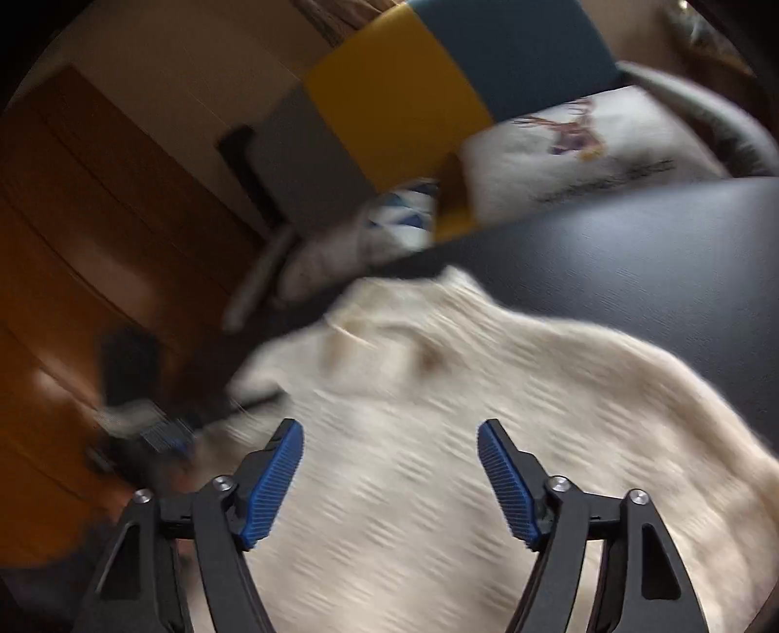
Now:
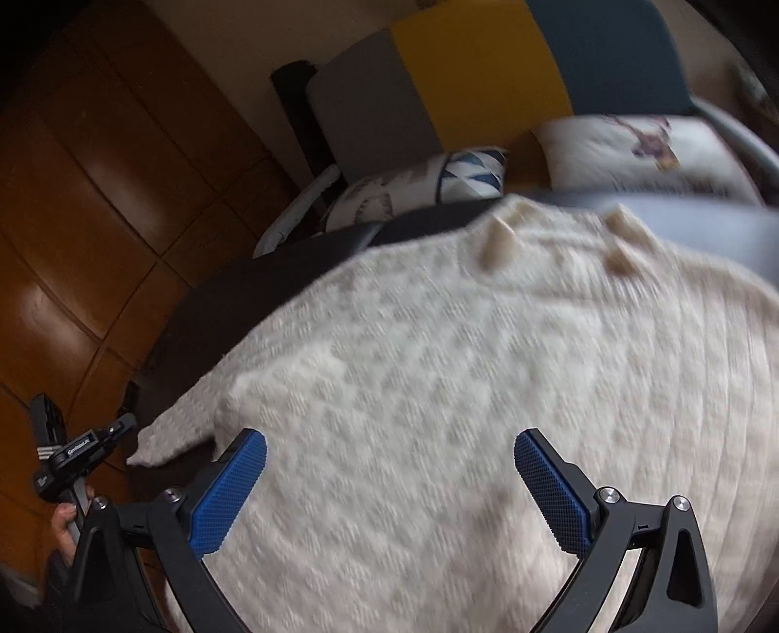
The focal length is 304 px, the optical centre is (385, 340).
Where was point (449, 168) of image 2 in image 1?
[372, 217]
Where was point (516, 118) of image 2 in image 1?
[437, 144]
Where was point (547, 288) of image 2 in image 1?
[355, 381]
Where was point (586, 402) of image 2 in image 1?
[356, 484]
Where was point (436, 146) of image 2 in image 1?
[369, 190]
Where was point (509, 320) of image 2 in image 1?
[325, 413]
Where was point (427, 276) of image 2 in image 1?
[290, 374]
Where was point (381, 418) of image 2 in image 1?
hidden
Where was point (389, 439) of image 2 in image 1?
hidden
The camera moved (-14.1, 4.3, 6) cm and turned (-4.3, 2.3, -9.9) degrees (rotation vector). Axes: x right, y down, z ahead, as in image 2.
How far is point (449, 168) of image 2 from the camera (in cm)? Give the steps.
Same point in image 1: (372, 217)
Lens distortion: too large to triangulate
Depth ≈ 58.1 cm
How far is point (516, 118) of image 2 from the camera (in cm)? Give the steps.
Same point in image 1: (437, 144)
Lens distortion: too large to triangulate
Depth ≈ 58.6 cm
